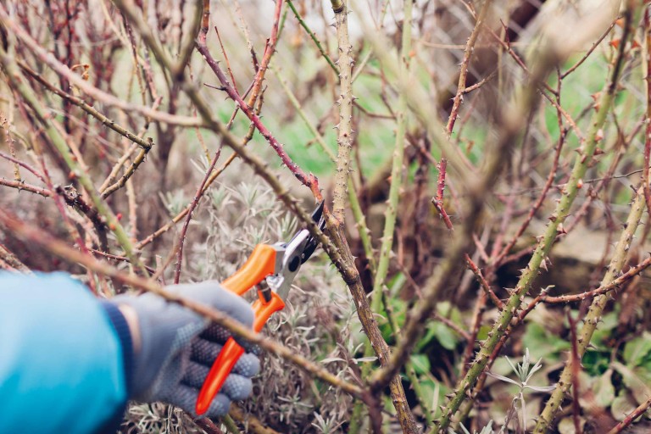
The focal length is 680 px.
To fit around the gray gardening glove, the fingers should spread 10.5 cm.
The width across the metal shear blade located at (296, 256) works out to 2.4 cm.
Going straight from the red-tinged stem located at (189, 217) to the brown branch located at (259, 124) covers 11.9 cm.
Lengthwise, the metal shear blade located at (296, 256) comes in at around 9.2 cm.
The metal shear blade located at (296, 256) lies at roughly 61.8 cm from the camera.
